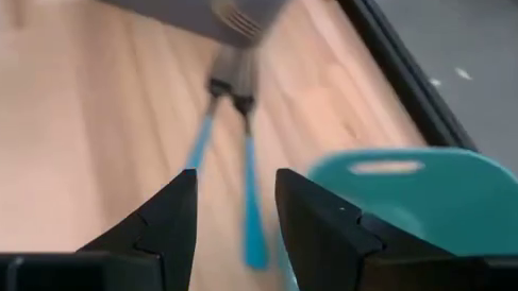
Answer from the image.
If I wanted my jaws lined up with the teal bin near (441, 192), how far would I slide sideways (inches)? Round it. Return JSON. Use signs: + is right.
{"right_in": 6}
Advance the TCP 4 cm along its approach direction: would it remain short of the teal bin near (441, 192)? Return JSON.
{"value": true}
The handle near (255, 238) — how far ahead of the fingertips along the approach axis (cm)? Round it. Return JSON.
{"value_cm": 10}
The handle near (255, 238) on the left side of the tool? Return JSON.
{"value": false}
